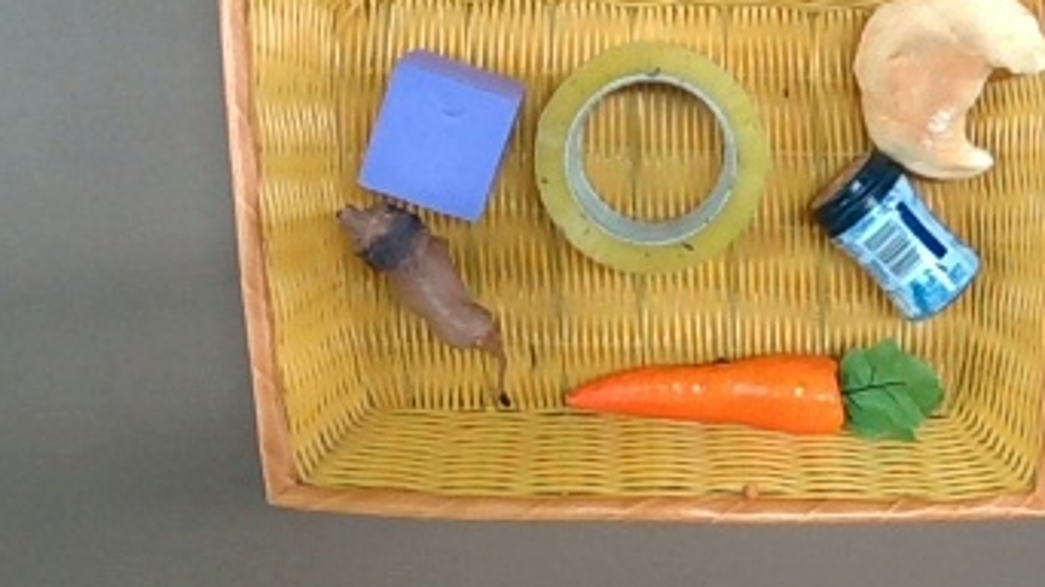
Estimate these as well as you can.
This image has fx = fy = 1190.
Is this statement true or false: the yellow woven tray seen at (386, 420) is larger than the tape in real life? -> True
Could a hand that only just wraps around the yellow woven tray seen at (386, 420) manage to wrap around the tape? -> Yes
